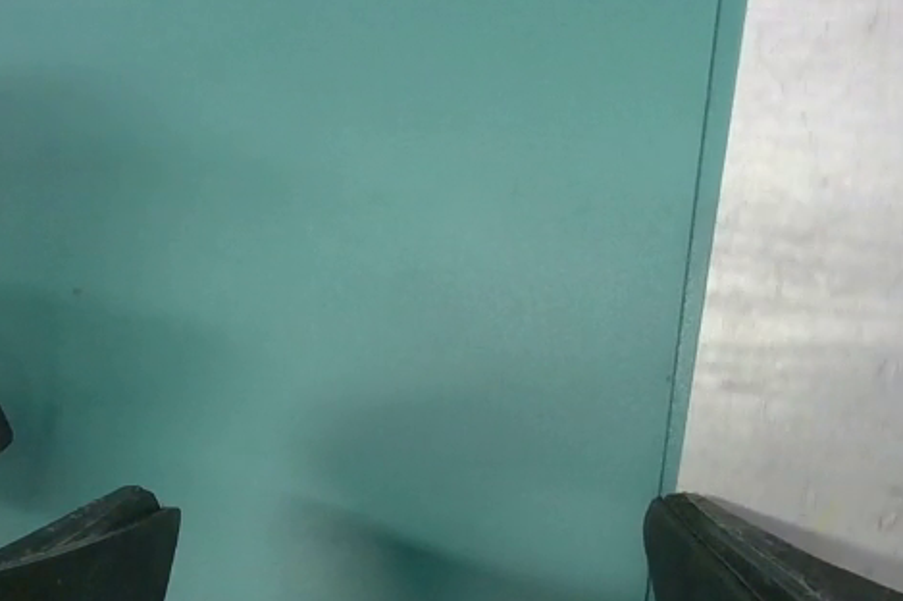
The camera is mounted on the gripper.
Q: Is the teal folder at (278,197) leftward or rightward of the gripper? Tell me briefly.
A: To center on the teal folder at (278,197), the arm must translate left.
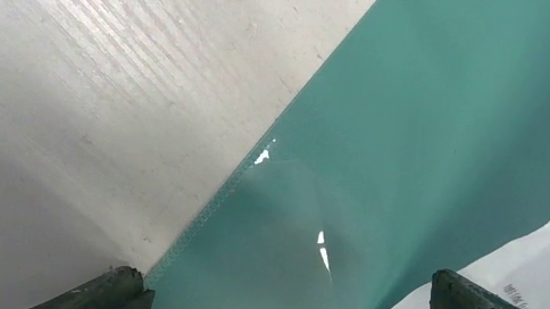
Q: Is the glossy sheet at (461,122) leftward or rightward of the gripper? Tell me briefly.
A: To center on the glossy sheet at (461,122), the arm must translate right.
